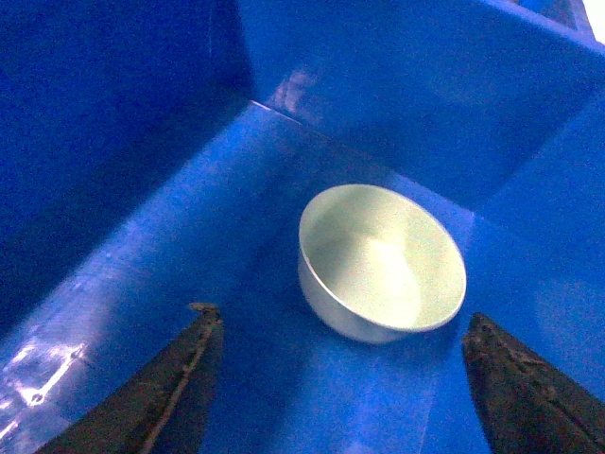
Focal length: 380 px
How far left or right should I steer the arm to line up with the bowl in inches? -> Right: 1.9 inches
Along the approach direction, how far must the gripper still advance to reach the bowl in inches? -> 6.9 inches
